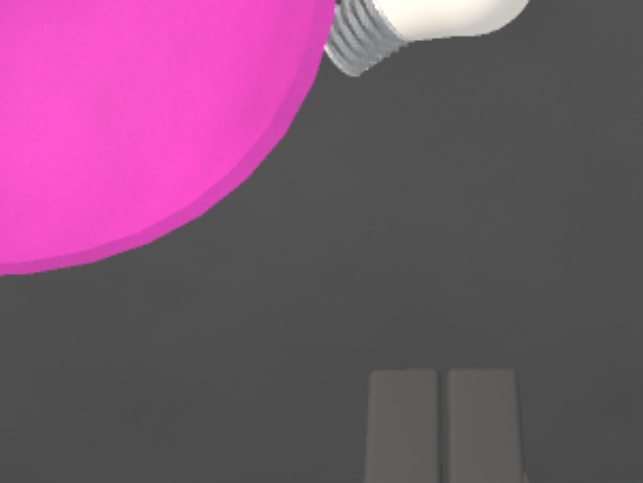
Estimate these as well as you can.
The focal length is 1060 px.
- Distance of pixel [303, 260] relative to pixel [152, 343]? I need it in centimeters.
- roughly 5.1 cm
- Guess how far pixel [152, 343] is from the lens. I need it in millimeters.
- roughly 288 mm
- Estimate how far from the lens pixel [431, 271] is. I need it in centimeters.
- roughly 26.6 cm
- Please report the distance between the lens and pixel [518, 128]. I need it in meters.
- roughly 0.235 m
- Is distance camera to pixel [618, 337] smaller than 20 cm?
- no
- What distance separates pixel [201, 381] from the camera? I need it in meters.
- roughly 0.298 m
